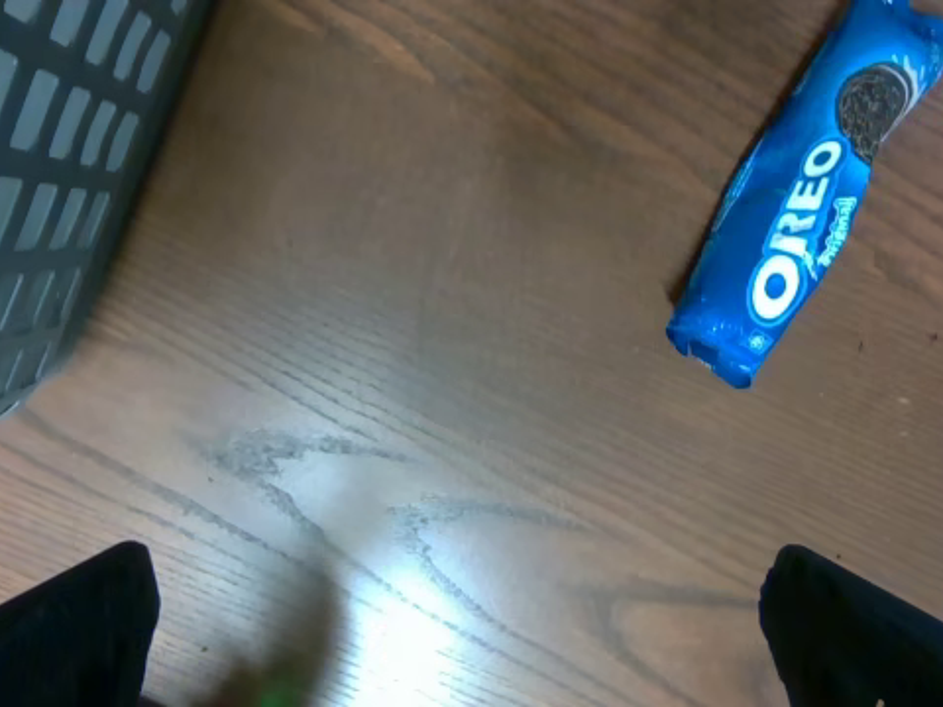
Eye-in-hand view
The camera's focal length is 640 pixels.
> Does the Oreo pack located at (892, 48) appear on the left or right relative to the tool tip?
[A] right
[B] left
[A] right
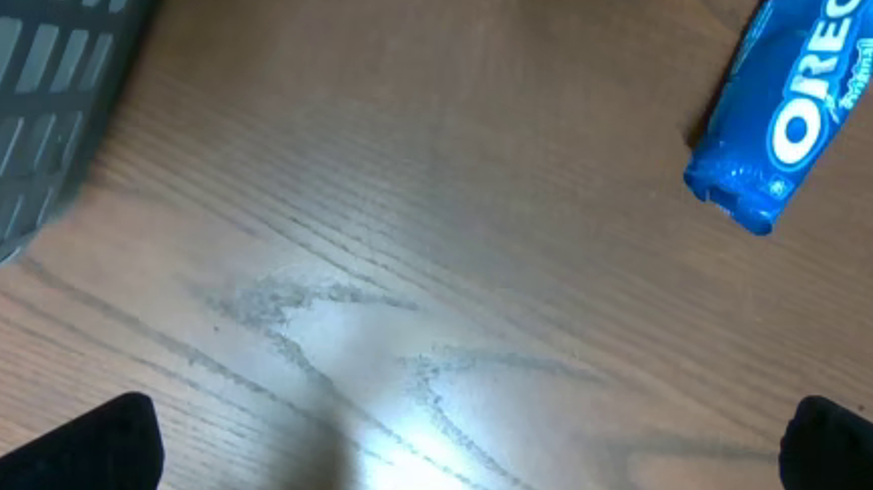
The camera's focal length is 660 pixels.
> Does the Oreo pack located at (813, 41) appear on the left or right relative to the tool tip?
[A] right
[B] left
[A] right
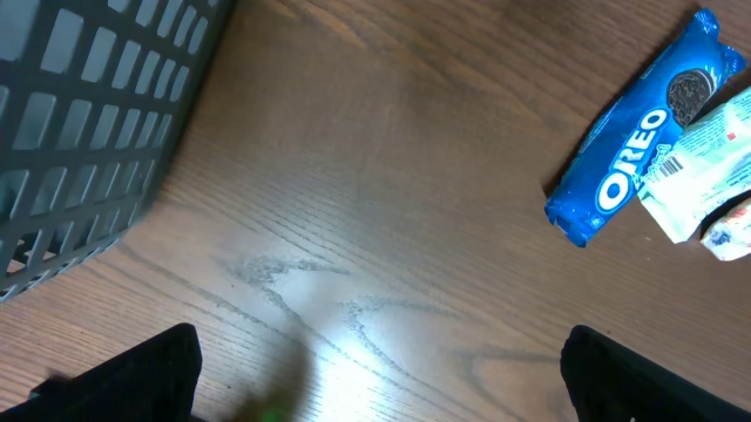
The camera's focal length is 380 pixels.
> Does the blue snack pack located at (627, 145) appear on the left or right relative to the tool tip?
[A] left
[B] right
[B] right
